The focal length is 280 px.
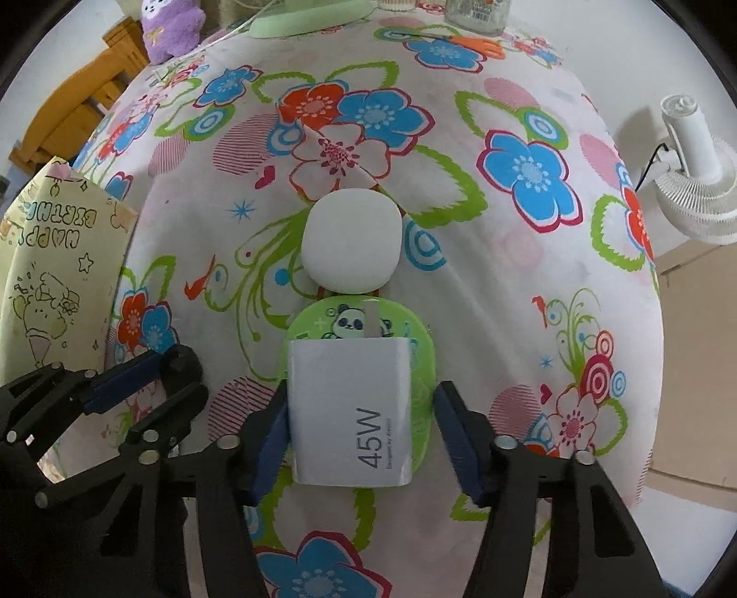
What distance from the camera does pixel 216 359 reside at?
0.137 meters

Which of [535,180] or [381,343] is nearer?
[381,343]

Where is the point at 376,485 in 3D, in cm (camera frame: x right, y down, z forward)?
(0.4, 6.4, 9.3)

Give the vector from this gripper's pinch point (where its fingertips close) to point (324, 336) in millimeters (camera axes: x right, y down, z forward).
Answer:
(-21, -27, 0)

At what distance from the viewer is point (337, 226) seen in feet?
0.428

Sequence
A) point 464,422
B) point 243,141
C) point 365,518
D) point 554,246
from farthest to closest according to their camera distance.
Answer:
1. point 243,141
2. point 554,246
3. point 365,518
4. point 464,422

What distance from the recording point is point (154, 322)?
0.144m

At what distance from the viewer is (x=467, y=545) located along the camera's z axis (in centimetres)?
11.0

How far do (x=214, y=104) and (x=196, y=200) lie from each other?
0.125 metres

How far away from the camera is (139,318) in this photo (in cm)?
14.6

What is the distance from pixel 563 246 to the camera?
0.456 ft

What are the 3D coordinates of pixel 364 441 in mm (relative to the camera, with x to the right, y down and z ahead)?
(-1, 46, 96)

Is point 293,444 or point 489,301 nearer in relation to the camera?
point 293,444

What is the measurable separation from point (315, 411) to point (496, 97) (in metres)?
0.261

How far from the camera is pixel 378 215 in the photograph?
5.13 inches

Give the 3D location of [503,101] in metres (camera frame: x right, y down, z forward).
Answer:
(0.114, -0.178, 0.165)

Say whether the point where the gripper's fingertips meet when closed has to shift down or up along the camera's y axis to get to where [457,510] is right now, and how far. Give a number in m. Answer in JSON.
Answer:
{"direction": "down", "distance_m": 0.065}

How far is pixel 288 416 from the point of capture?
10.1cm

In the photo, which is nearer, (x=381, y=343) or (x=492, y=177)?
(x=381, y=343)

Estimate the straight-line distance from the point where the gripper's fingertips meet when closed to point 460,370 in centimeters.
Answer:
4.5

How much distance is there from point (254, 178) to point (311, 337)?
11.3 centimetres

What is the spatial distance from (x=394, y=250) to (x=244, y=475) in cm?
10.7

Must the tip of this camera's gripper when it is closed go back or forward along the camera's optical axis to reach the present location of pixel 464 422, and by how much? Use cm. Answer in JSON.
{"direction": "back", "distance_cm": 4.3}

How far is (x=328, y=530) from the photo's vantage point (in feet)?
0.382

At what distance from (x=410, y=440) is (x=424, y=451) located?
31 mm

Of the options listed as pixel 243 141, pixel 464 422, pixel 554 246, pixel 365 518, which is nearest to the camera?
pixel 464 422

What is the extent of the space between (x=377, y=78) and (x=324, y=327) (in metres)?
0.208
